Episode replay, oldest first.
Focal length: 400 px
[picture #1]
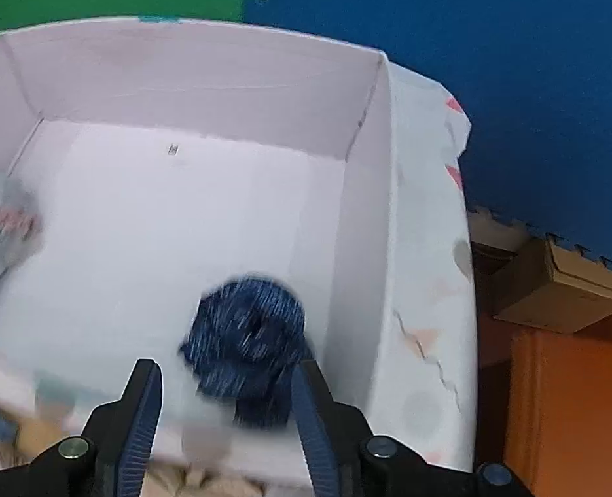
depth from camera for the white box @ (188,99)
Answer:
Around 28.3 cm.
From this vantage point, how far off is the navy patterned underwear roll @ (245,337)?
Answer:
Somewhere near 22.1 cm.
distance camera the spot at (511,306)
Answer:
Roughly 72.2 cm from the viewpoint.
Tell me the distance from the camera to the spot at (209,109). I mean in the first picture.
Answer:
It's roughly 29.1 cm from the lens.
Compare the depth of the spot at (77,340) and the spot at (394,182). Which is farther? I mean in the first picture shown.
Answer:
My answer is the spot at (77,340).
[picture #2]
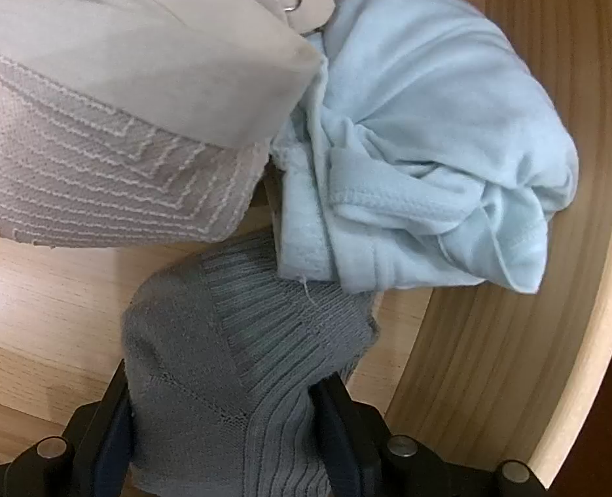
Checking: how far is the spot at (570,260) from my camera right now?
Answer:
10.2 cm, roughly.
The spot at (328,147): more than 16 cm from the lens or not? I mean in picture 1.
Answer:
Yep.
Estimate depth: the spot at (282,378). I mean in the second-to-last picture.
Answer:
22.4 cm from the camera.
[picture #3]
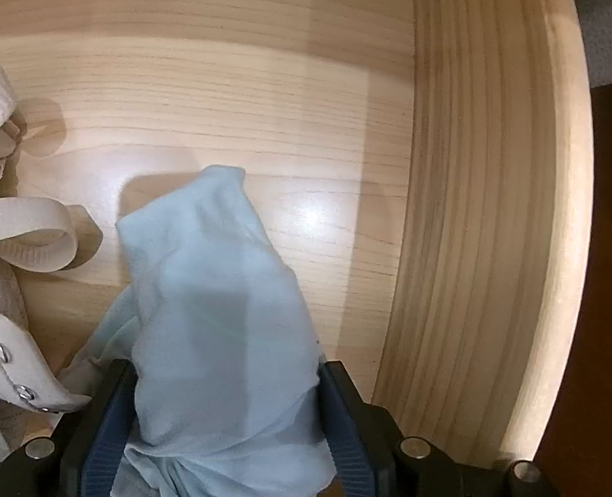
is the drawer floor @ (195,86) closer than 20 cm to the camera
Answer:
Yep.
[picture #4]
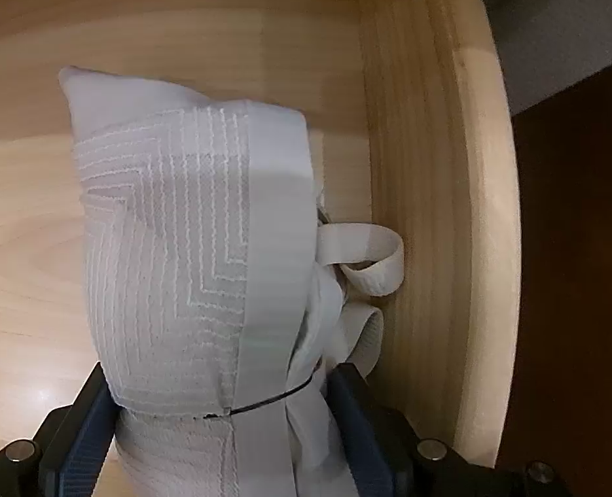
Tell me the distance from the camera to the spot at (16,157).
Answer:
Close to 13.2 cm.
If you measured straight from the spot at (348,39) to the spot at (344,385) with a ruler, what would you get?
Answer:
About 14.1 cm apart.
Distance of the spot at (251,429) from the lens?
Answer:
8.7 cm.
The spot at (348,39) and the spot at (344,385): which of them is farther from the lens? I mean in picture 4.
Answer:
The spot at (348,39) is deeper.
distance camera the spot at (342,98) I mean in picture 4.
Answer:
Looks like 16.0 cm.
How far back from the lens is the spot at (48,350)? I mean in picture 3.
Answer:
10.1 cm, roughly.
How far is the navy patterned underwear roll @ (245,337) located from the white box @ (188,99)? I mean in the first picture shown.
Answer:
Approximately 18.3 cm.
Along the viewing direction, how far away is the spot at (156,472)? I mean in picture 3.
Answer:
Looks like 8.8 cm.
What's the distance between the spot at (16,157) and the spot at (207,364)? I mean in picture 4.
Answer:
I'd say 12.6 cm.
